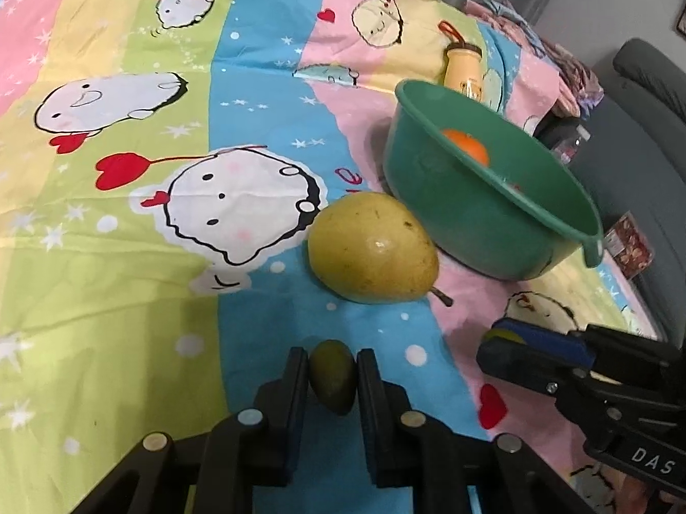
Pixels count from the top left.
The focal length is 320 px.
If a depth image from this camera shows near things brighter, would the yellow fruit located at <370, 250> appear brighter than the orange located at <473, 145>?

yes

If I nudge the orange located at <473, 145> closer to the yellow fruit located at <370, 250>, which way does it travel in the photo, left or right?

left

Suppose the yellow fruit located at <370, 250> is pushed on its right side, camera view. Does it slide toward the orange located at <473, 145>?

no

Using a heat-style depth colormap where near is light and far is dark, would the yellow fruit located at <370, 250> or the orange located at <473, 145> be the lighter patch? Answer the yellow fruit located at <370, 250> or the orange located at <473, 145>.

the yellow fruit

